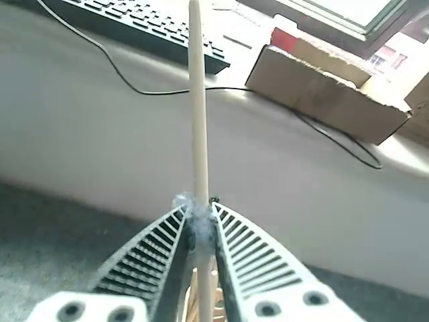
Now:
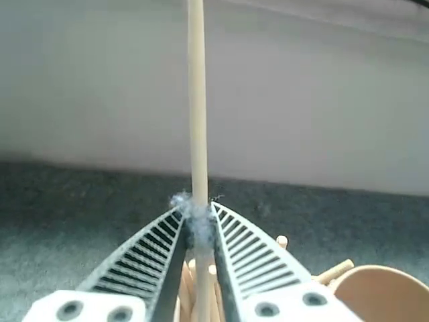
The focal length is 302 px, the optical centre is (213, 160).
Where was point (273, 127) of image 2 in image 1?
[258, 205]
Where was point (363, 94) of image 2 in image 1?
[322, 193]
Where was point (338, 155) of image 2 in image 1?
[303, 234]
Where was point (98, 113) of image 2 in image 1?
[135, 173]
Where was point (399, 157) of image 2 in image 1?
[348, 244]
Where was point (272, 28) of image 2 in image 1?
[266, 142]
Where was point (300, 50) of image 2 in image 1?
[282, 157]
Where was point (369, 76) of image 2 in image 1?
[326, 181]
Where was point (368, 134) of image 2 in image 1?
[325, 222]
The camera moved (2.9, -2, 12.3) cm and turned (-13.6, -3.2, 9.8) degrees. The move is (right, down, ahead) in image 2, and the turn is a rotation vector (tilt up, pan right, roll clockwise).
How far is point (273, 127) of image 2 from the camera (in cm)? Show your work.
Same point in image 1: (258, 205)
Lens distortion: small
Corrected for the turn = (258, 205) rotated by (13.6, 3.2, -9.8) degrees = (276, 124)
Shift in x = 276 − 273 = 3 px, too small to triangulate
Depth by eye ≈ 34.8 cm
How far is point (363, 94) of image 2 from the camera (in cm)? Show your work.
Same point in image 1: (322, 193)
Lens distortion: small
Corrected for the turn = (322, 193) rotated by (13.6, 3.2, -9.8) degrees = (341, 100)
Shift in x = 341 − 363 = -22 px
Pixels from centre = 341 − 213 = 128 px
Depth = (focal length × move right − pixels from centre × move ahead) ÷ shift = (302 × 2.9 − 128 × 12.3) ÷ (-22) = (875.8 − 1574.4) ÷ (-22) = -698.6 ÷ (-22) = 31.8 cm
